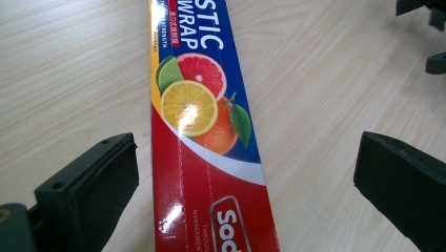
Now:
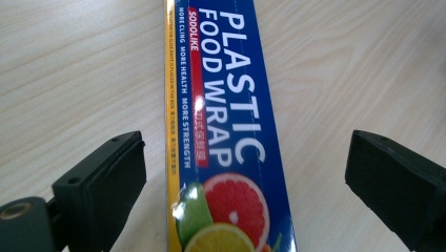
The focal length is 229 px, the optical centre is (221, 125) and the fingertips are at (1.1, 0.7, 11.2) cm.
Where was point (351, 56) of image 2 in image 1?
[306, 18]
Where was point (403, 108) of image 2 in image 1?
[351, 56]
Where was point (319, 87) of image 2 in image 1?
[279, 38]
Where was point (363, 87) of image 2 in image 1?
[317, 40]
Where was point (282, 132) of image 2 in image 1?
[248, 68]
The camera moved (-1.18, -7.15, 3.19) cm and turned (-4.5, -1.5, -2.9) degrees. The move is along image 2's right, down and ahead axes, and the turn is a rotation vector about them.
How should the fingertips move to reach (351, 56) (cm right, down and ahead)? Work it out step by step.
In image 1: (306, 18)
Lens distortion: small
Without the rotation = (306, 18) rotated by (4.5, 1.5, 2.9) degrees = (323, -1)
Parallax in y = -1 − 56 = -57 px
Pixels from centre = -1 − 125 = -126 px
Depth = (focal length × move down − pixels from centre × move ahead) ÷ parallax = (229 × (-7.15) − (-126) × 3.19) ÷ (-57) = (-1637.35 − (-401.94)) ÷ (-57) = -1235.41 ÷ (-57) = 21.7 cm
Right of the camera ≈ 12.4 cm
Down from the camera ≈ -6.7 cm
From the fingertips = (right, down, depth) − fingertips = (12.4, -6.7, 21.7) − (1.1, 0.7, 11.2) = (11.3, -7.4, 10.5) cm
Between the fingers? no
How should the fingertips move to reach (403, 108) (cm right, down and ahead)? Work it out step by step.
In image 1: (351, 56)
Lens distortion: small
Without the rotation = (351, 56) rotated by (4.5, 1.5, 2.9) degrees = (367, 42)
Parallax in y = 42 − 108 = -66 px
Pixels from centre = 42 − 125 = -83 px
Depth = (focal length × move down − pixels from centre × move ahead) ÷ parallax = (229 × (-7.15) − (-83) × 3.19) ÷ (-66) = (-1637.35 − (-264.77)) ÷ (-66) = -1372.58 ÷ (-66) = 20.8 cm
Right of the camera ≈ 16.7 cm
Down from the camera ≈ -1.6 cm
From the fingertips = (right, down, depth) − fingertips = (16.7, -1.6, 20.8) − (1.1, 0.7, 11.2) = (15.6, -2.3, 9.6) cm
Between the fingers? no
